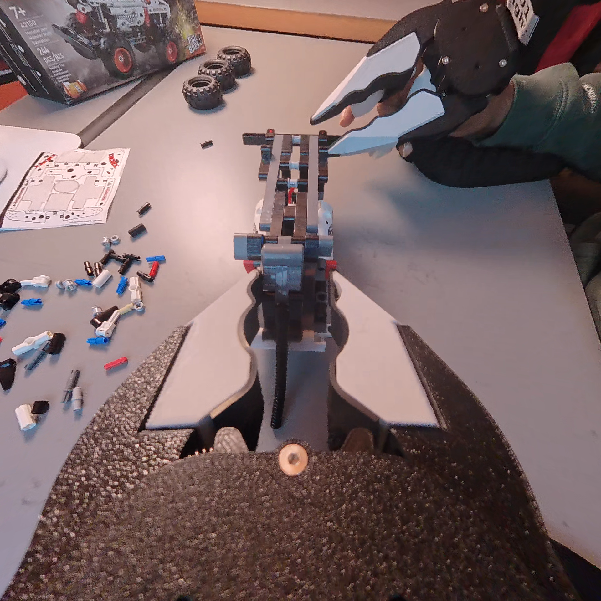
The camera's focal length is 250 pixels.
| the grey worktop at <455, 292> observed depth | 22.9 centimetres |
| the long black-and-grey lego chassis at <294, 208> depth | 16.2 centimetres |
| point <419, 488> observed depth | 4.8 centimetres |
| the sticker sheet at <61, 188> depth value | 28.4 centimetres |
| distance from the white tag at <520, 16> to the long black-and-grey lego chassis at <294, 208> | 21.4 centimetres |
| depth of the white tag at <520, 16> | 17.9 centimetres |
